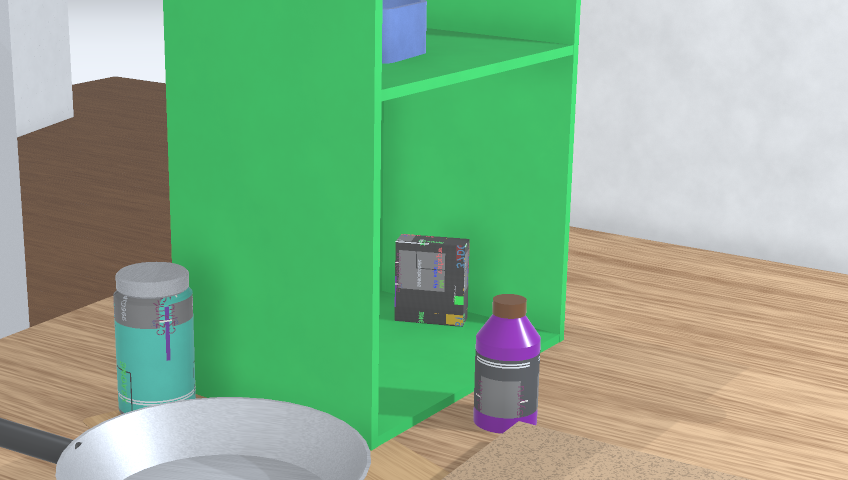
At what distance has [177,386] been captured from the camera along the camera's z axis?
4.035 feet

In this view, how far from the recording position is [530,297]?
1.463m

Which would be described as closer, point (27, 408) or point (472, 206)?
point (27, 408)

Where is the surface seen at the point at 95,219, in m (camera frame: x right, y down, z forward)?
(-1.094, -0.068, 4.626)

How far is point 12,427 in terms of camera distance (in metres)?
1.100

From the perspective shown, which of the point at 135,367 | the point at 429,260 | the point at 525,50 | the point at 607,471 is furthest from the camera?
the point at 429,260

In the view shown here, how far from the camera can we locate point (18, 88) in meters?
5.770

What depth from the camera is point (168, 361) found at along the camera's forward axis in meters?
1.218

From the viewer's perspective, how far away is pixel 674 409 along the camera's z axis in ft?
4.245

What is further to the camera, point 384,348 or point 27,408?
point 384,348

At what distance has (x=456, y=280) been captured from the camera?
1.454 meters

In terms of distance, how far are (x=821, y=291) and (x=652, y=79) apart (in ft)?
1.140

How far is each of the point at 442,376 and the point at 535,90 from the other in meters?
0.305

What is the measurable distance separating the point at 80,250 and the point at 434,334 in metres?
3.041

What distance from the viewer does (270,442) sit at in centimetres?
117.1

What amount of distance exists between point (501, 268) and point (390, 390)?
0.780 feet

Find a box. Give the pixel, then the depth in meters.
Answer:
(431, 279), 1.460 meters

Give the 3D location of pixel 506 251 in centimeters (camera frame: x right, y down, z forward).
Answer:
(8.7, 1.2, 146.7)
